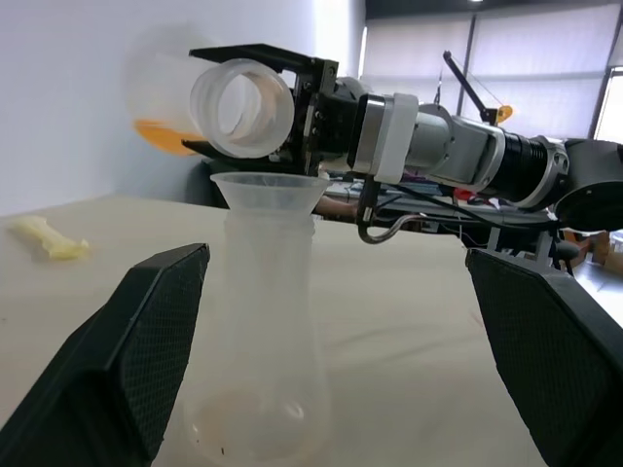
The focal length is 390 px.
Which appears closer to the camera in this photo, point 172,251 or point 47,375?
point 47,375

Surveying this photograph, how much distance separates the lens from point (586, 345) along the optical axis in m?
0.060

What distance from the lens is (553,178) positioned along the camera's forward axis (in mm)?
300

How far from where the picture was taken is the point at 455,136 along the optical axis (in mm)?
288

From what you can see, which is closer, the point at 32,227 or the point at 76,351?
the point at 76,351

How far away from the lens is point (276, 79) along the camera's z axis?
0.227 m

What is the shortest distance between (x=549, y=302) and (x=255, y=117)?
208 mm

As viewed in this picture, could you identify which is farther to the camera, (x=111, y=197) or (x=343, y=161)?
(x=111, y=197)

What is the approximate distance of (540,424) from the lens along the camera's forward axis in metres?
0.070

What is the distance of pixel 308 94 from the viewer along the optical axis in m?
0.246

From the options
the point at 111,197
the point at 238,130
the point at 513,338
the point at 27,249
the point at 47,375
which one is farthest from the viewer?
the point at 111,197

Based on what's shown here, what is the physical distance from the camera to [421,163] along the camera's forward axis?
28.8 cm

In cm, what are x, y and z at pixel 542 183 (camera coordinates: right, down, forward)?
(18.5, -4.1, 30.3)

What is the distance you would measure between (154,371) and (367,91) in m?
0.246

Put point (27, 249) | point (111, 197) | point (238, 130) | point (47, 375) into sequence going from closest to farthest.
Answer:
1. point (47, 375)
2. point (238, 130)
3. point (27, 249)
4. point (111, 197)

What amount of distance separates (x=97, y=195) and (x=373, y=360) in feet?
2.438

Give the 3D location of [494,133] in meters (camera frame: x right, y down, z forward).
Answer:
(0.142, -0.078, 0.294)

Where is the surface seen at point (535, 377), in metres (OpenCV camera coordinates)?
(0.042, 0.027, 0.071)

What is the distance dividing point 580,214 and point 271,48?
267mm

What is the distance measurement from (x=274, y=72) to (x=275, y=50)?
0.019m

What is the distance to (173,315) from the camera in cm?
7.5

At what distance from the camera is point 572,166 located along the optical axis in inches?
11.95

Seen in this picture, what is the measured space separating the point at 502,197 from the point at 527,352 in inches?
11.03
